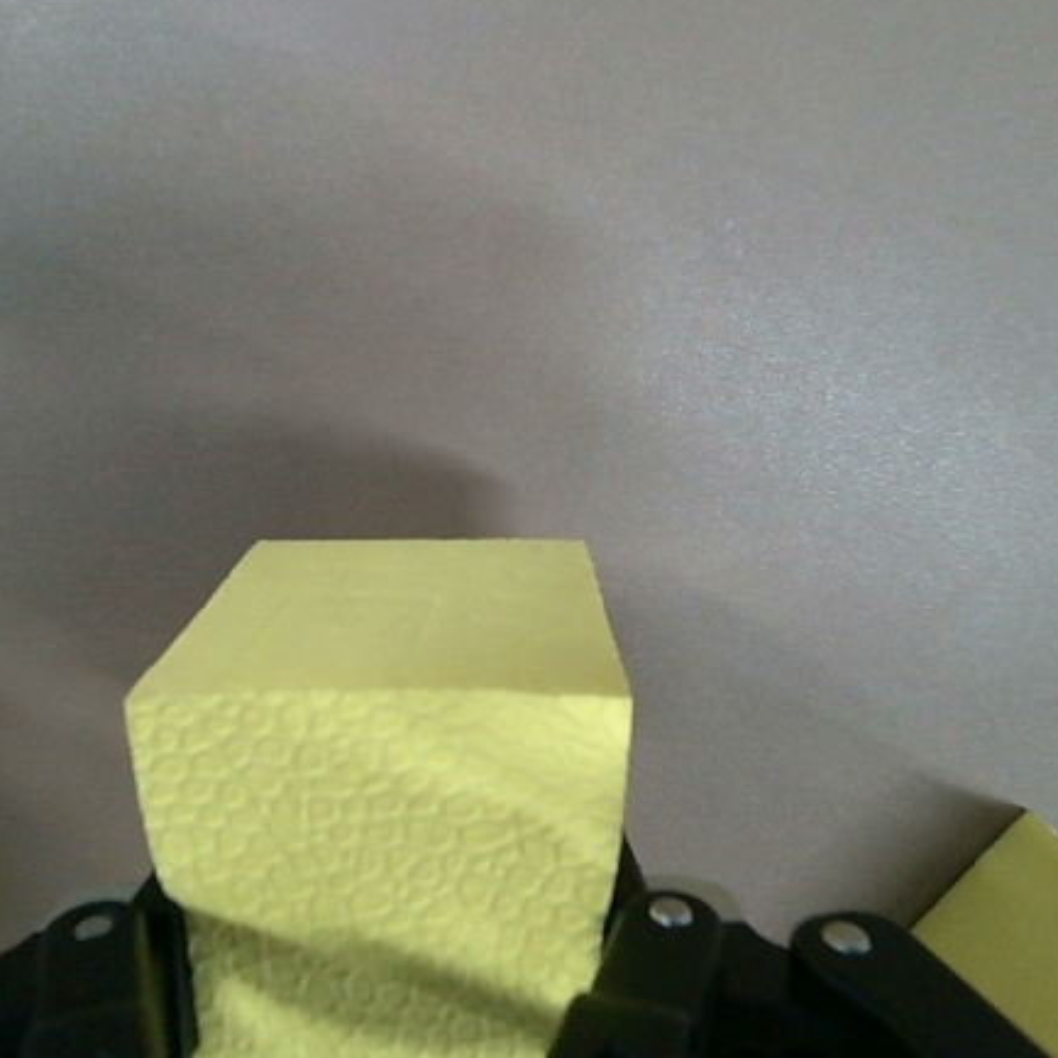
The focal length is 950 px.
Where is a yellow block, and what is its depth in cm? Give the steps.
Position in the image: (382, 734)
Edge pixels: (140, 798), (621, 798)
Size in the image = 621 − 140 = 481 px
Actual size ≈ 5.8 cm
Depth = focal length × actual size ÷ size in the image = 950 × 5.8 ÷ 481 = 11.5 cm
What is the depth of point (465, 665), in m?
0.116
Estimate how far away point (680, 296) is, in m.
0.202
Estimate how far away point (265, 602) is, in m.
0.138
